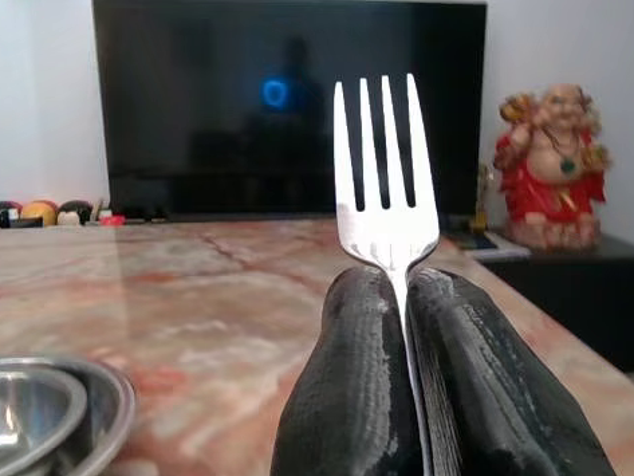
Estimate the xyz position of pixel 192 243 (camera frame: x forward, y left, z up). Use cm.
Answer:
(84.7, 19.3, -0.9)

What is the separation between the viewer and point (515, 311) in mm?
540

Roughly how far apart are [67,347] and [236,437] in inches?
8.44

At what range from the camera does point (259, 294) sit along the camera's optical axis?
0.592m

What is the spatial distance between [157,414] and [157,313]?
0.664 feet

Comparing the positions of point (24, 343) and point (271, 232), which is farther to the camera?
point (271, 232)

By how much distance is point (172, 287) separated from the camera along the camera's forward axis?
0.626m

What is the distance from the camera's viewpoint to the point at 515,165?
1510mm

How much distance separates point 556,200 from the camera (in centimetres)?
148.5

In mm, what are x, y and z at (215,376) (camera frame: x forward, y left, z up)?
(407, 76, -104)

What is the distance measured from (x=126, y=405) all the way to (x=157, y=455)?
5.0 centimetres

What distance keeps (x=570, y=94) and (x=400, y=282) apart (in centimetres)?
159.4

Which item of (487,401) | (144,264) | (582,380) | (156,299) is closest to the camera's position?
(487,401)

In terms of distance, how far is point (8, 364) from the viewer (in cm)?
32.1

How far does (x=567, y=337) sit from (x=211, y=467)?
0.341 meters

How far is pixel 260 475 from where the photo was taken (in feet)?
0.964

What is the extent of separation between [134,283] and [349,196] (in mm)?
562

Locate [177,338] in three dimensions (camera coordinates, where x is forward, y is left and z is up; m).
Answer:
(0.477, 0.122, -0.088)

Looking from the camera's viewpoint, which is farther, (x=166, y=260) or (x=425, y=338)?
(x=166, y=260)

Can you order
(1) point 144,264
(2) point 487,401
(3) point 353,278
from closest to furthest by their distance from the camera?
(2) point 487,401, (3) point 353,278, (1) point 144,264

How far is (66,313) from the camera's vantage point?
0.550m

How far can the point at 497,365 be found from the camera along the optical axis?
6.6cm

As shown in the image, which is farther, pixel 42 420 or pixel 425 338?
pixel 42 420
